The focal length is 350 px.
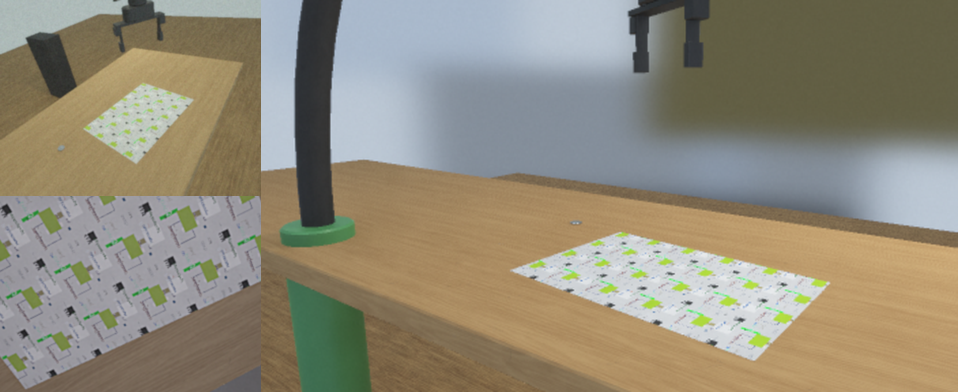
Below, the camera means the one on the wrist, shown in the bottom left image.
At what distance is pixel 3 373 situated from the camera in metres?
0.369

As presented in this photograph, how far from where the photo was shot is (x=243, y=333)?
36.4cm

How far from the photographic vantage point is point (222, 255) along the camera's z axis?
331mm

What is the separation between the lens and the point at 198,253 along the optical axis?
329 millimetres

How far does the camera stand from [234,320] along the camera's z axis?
35.8 cm

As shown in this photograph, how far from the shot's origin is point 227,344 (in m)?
0.368

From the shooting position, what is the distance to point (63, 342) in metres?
0.358

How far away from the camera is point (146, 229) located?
12.54 inches
